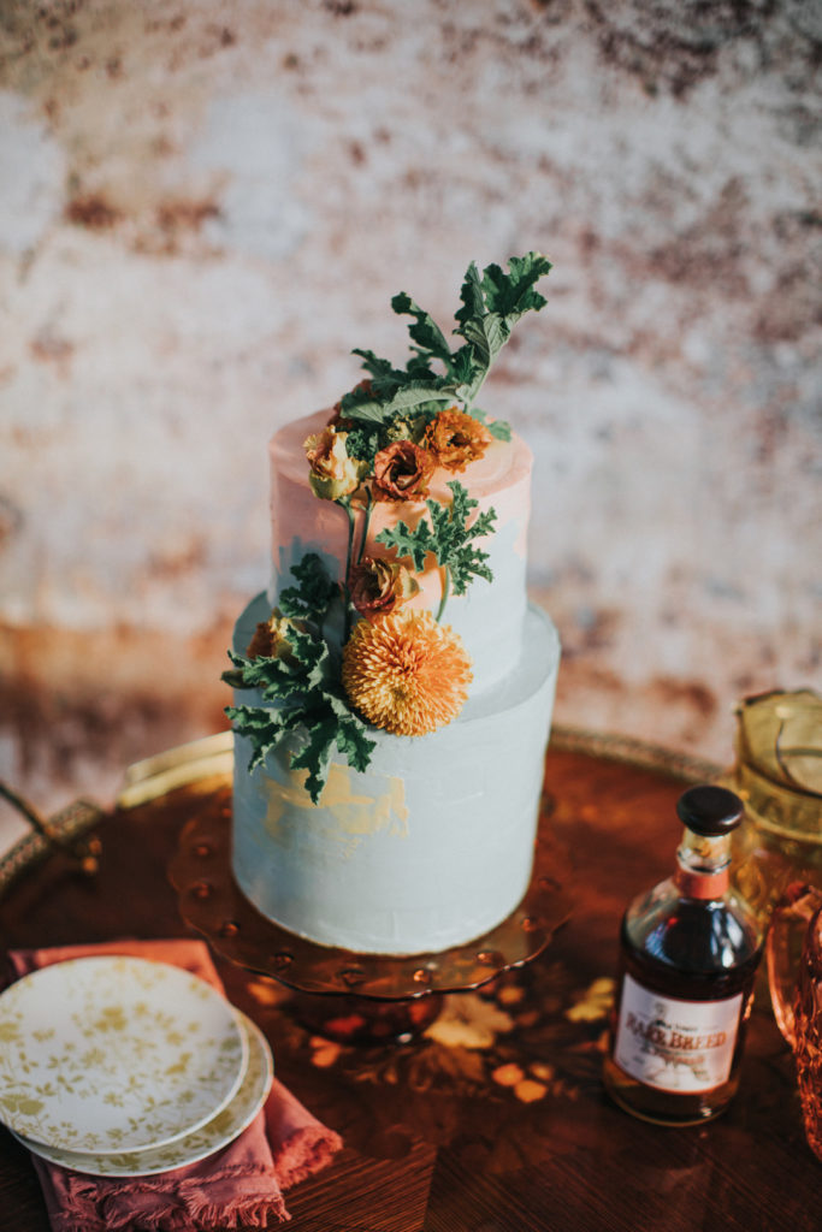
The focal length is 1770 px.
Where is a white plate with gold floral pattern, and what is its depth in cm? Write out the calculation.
Position in the image: (188, 1141)
Edges: (74, 1171), (271, 1077)
Size in pixels = √((271 - 74)² + (1171 - 1077)²) = 218 px
Actual size ≈ 13.4 cm
Depth = focal length · actual size / size in pixels = 1770 · 13.4 / 218 = 108.8 cm
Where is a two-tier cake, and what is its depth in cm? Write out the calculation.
Position in the image: (397, 652)
Edges: (362, 947), (471, 267)
Size in pixels = √((471 - 362)² + (947 - 267)²) = 689 px
Actual size ≈ 42.6 cm
Depth = focal length · actual size / size in pixels = 1770 · 42.6 / 689 = 109.4 cm
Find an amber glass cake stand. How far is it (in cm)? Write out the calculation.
Position in the image: (341, 965)
Edges: (182, 902), (544, 946)
Size in pixels = √((544 - 182)² + (946 - 902)²) = 365 px
Actual size ≈ 24.1 cm
Depth = focal length · actual size / size in pixels = 1770 · 24.1 / 365 = 116.9 cm
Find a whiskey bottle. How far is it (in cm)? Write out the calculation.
Position in the image: (686, 977)
Edges: (664, 1123), (714, 787)
Size in pixels = √((714 - 664)² + (1123 - 787)²) = 340 px
Actual size ≈ 20.8 cm
Depth = focal length · actual size / size in pixels = 1770 · 20.8 / 340 = 108.3 cm
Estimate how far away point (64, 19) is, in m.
1.547
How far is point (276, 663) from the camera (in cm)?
106.7
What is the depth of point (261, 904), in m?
1.184
